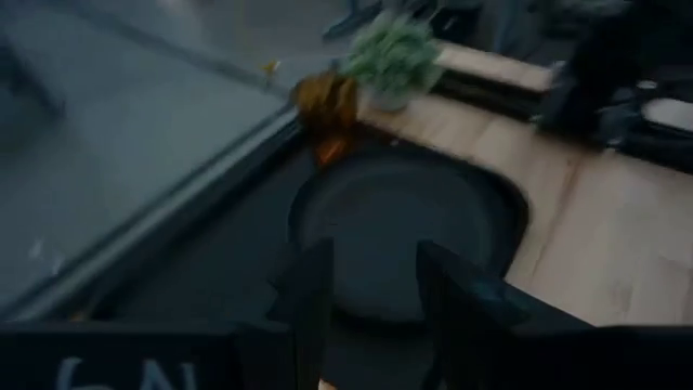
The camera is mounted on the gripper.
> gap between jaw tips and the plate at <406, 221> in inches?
13.5
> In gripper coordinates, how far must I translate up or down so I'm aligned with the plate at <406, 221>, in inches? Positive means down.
4.9
